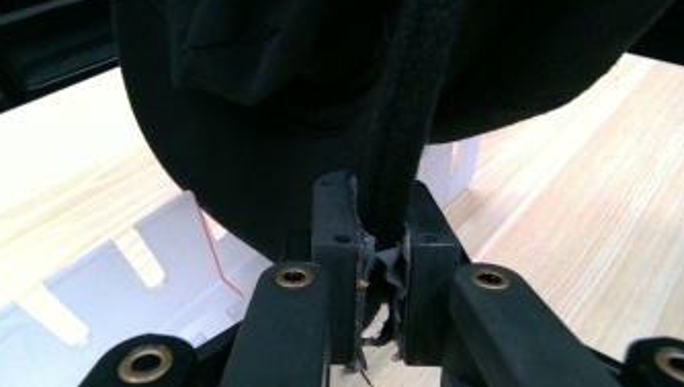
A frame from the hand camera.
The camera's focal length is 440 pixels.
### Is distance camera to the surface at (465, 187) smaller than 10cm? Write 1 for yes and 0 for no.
0

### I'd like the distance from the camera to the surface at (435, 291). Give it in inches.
The camera is 3.2in from the surface at (435, 291).

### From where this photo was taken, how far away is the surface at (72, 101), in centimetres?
The surface at (72, 101) sits about 40.0cm away.

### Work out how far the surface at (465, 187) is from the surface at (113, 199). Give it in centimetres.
About 24.1cm.

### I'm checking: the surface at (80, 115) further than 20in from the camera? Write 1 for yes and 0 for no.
0

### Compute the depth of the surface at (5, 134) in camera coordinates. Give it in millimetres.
365mm.

